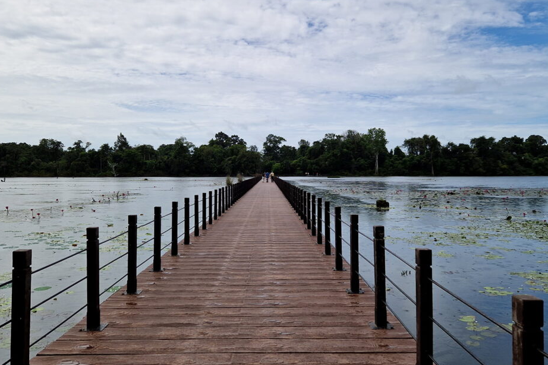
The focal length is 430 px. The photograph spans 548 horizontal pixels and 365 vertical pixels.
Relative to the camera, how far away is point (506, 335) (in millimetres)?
6069

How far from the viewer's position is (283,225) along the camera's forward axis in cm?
1237

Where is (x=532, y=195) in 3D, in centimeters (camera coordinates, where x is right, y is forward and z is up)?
(2132, 3599, -109)

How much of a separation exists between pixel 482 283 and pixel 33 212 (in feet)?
70.0

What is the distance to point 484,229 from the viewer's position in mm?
15700

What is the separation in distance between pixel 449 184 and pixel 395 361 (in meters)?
66.9

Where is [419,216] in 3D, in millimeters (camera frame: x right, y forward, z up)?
(6623, 19863, -1576)

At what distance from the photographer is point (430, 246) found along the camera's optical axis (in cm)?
1234

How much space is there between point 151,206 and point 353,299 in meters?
23.9

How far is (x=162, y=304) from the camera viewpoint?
485 cm

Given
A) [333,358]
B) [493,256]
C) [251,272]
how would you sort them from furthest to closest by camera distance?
[493,256]
[251,272]
[333,358]

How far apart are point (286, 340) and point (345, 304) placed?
1250mm

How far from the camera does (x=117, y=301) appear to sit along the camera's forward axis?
499cm

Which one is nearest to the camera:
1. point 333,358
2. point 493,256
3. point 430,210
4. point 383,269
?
point 333,358

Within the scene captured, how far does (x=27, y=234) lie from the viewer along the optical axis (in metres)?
14.5

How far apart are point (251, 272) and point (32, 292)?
14.4 feet

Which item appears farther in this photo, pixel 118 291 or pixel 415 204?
pixel 415 204

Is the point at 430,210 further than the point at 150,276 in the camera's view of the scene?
Yes

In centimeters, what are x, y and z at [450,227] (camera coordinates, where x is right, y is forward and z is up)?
(657, 1625, -169)

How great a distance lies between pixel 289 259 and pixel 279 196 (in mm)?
19238

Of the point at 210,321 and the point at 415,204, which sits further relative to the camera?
the point at 415,204

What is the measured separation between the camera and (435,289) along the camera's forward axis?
8.14 meters

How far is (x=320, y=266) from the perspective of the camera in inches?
271
